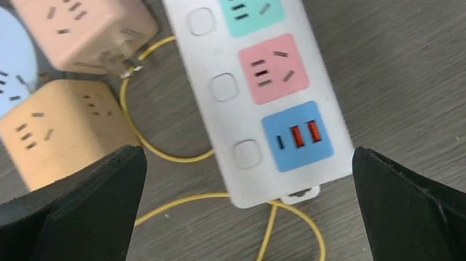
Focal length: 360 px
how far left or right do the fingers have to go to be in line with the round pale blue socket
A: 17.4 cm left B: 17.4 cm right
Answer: A
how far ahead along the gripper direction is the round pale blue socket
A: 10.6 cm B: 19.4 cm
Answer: A
